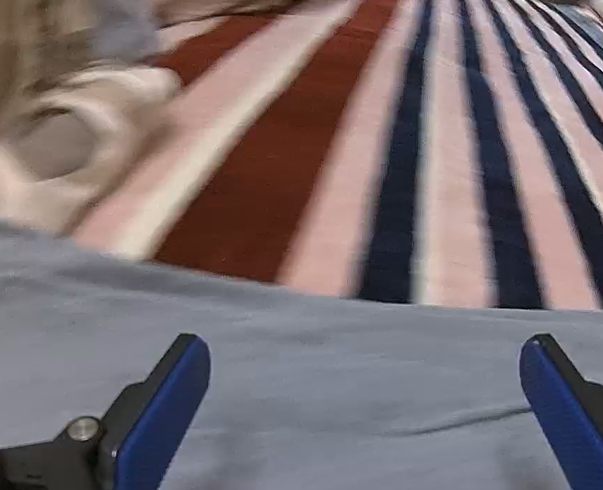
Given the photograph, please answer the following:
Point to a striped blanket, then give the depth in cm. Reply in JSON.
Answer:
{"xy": [441, 140], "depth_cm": 32.6}

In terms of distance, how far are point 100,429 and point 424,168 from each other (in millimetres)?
269

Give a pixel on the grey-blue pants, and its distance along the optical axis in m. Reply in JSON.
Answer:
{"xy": [355, 378], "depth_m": 0.165}

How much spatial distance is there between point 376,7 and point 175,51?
399mm

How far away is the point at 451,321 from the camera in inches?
7.37

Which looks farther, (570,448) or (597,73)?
(597,73)

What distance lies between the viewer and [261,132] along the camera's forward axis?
0.320m

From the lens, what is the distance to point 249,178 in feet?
0.902

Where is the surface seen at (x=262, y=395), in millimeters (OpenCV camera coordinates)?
(-16, 57, 159)

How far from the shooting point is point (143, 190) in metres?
0.260

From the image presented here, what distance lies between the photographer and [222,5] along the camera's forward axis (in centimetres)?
54.4

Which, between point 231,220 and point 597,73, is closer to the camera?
point 231,220

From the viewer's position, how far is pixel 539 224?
0.820 feet

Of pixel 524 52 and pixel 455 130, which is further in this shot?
pixel 524 52

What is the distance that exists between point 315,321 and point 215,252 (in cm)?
7.0

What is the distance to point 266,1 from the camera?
1.840ft

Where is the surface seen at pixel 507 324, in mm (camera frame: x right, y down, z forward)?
(95, 39, 184)

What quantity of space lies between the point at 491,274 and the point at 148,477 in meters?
0.198

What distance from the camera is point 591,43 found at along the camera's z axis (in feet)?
2.124
